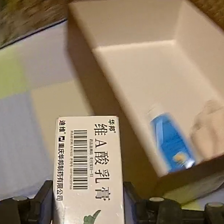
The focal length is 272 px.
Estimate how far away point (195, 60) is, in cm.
50.4
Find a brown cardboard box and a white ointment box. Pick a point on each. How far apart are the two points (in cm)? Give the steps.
Brown cardboard box: at (168, 65), depth ≈ 50.3 cm
White ointment box: at (89, 177), depth ≈ 14.3 cm
Offset across the image ≈ 20.7 cm
Depth offset = 50.3 - 14.3 = 36.0 cm
Distance = √(offset across the image² + depth offset²) = √(20.7² + 36.0²) = 41.5 cm
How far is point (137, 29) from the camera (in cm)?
51.0
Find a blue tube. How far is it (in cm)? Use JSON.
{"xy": [170, 141], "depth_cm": 36.6}
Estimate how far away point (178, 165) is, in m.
0.35
